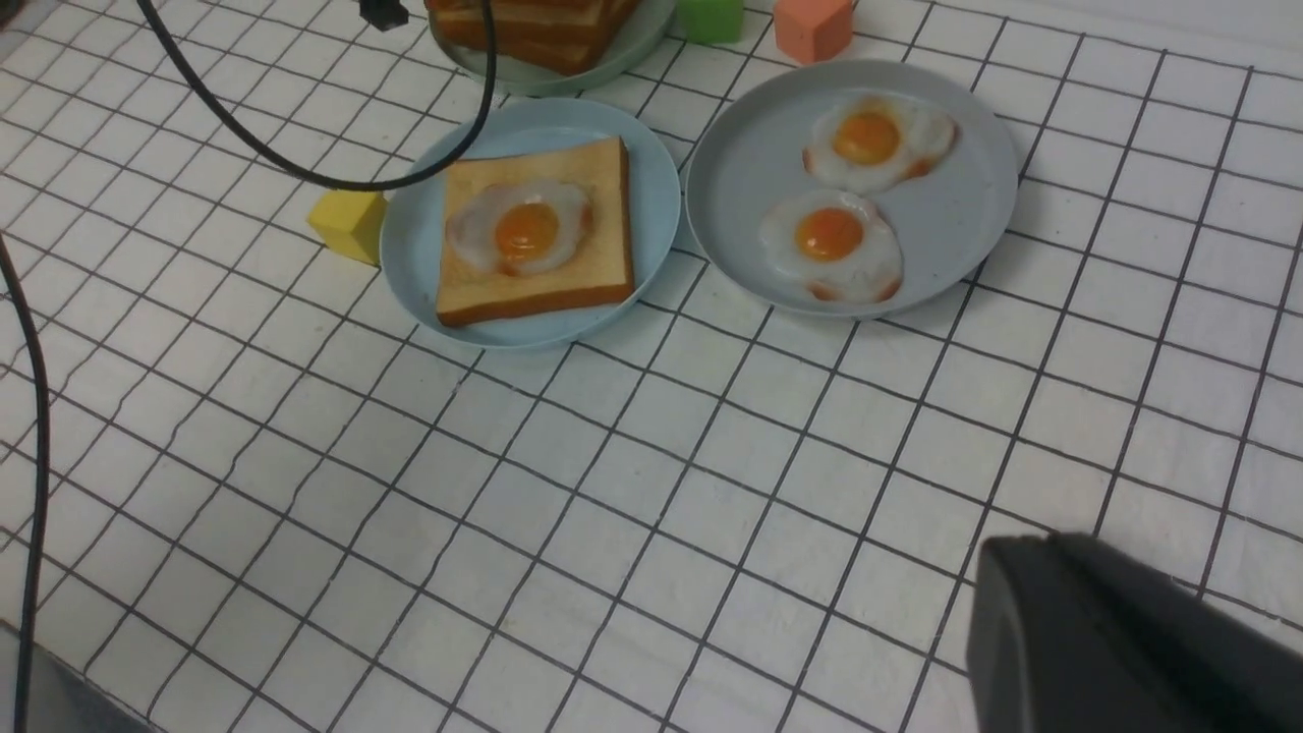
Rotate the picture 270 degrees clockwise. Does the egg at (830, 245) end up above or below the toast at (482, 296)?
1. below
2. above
2
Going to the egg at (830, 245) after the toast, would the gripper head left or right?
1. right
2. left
1
